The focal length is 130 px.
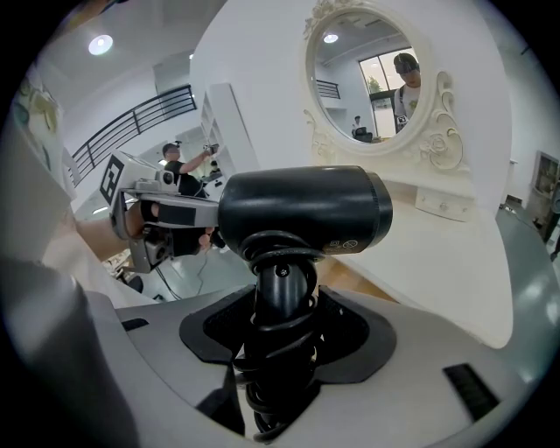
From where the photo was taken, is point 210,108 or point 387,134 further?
point 210,108

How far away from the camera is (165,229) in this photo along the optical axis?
5.86 inches

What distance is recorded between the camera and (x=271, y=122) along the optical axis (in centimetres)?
84.1

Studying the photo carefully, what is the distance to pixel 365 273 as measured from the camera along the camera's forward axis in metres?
0.232

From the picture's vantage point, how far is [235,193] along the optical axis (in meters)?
0.093

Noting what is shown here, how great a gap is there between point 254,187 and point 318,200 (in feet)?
0.154

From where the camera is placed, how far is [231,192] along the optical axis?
0.308ft

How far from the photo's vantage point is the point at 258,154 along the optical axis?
1251mm

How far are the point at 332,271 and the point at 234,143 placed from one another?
4.785 ft

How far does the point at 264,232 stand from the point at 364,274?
0.806 ft

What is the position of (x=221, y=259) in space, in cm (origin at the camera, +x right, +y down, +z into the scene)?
(-88.5, 52.2, 173.4)

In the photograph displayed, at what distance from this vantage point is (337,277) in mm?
381

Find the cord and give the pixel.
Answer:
(277, 351)

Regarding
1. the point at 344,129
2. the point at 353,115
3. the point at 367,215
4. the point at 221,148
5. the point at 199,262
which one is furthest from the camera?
the point at 199,262

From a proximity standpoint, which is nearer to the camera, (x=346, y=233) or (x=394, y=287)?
(x=346, y=233)

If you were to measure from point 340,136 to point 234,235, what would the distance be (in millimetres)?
644

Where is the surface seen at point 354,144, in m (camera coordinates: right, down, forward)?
(0.301, -0.333, 0.478)

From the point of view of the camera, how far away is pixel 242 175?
100mm
